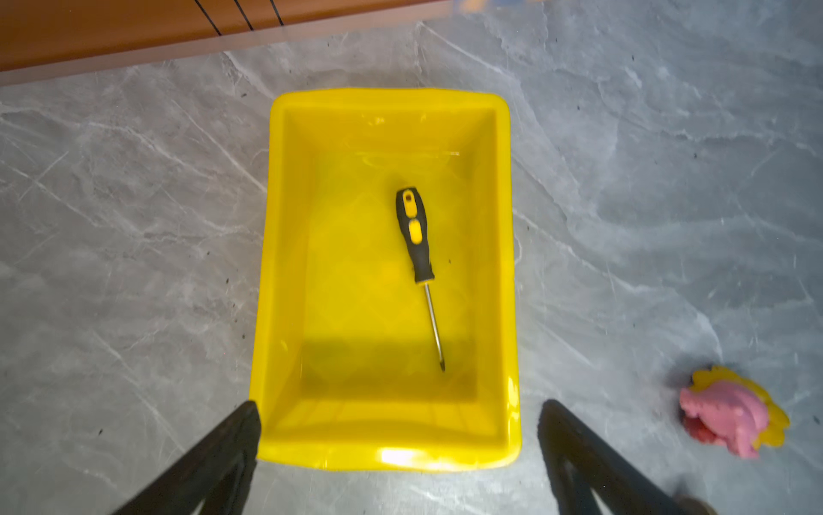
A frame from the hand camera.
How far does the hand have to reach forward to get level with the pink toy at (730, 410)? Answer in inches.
Roughly 3.2 in ahead of the tips.
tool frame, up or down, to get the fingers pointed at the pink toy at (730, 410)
Move the gripper down.
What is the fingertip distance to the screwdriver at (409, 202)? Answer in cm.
Approximately 18.4 cm.
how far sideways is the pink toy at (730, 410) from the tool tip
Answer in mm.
Best guess: 249 mm right.
